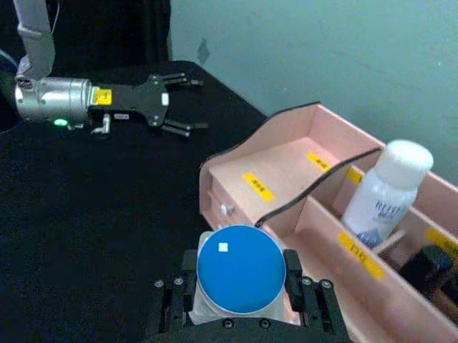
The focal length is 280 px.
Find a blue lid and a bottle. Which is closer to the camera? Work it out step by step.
Blue lid: pixel (240, 262), depth ≈ 15.1 cm
Bottle: pixel (382, 199), depth ≈ 23.3 cm
Compare the depths: 15.1 < 23.3
Answer: blue lid
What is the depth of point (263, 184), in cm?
33.9
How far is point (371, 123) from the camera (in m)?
0.436
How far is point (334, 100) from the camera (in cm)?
48.0
